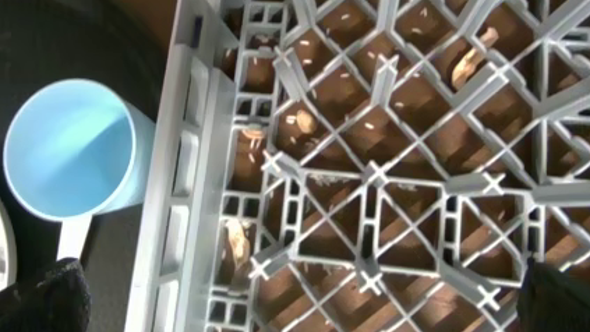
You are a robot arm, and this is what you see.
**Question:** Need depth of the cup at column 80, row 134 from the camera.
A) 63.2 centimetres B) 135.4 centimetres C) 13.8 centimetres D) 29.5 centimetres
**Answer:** D)

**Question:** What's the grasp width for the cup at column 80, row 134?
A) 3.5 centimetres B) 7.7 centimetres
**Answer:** B)

